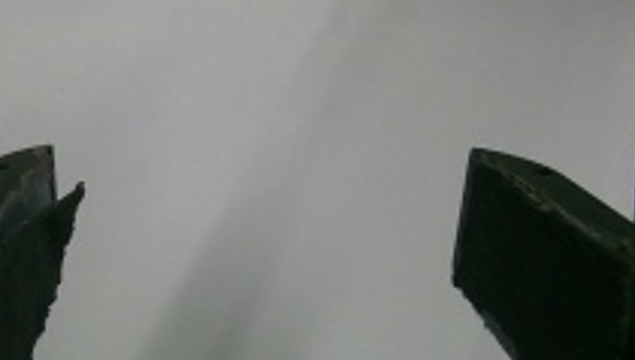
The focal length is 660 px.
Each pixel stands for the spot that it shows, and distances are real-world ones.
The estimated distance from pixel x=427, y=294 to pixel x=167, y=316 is 7.7cm.
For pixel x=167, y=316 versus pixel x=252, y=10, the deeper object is pixel x=252, y=10.
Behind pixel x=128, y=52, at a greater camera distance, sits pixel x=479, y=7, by 6.6cm.
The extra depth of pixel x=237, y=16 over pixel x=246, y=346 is 6.4cm.
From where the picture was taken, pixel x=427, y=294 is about 20.3cm away.
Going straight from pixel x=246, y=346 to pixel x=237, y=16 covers 12.4cm.
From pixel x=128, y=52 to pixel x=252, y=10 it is 5.3cm.
